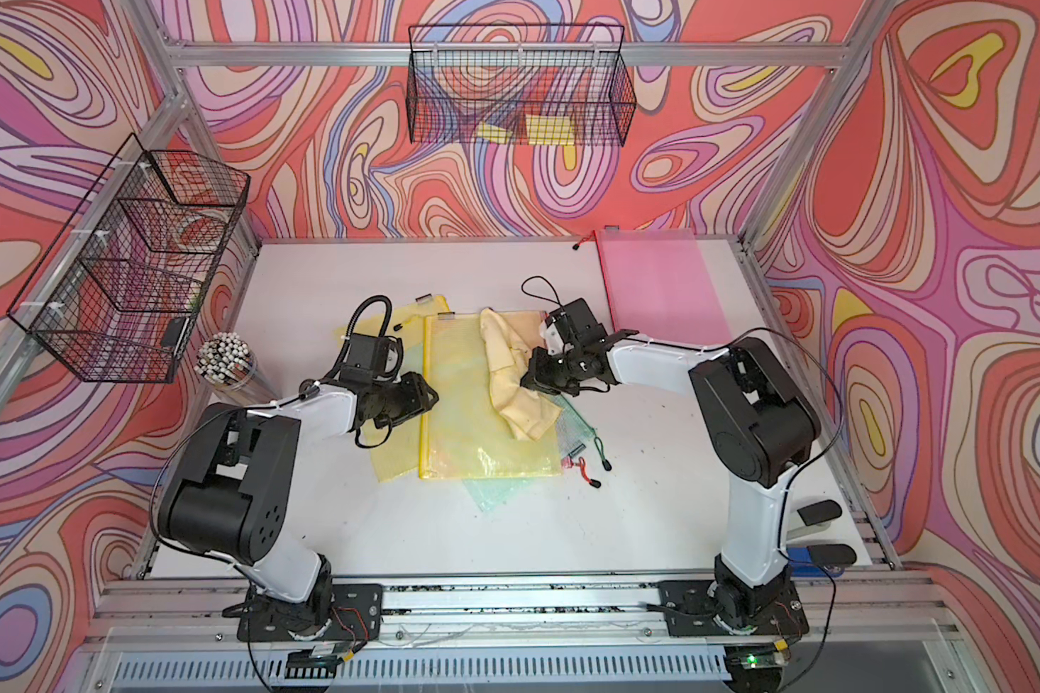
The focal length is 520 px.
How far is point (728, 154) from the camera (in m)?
1.102
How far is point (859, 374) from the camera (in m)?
0.909
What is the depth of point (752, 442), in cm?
51.8
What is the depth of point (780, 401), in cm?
54.1
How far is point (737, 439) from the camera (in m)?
0.526
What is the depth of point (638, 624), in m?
0.744
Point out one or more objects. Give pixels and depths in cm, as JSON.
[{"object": "yellow sticky notes", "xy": [559, 132], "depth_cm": 84.6}]
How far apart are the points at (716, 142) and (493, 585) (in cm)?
93.9
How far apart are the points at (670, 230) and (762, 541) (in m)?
0.809
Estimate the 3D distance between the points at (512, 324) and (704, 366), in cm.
53.2
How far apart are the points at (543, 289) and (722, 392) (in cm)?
34.7
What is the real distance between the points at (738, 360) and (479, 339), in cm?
54.2
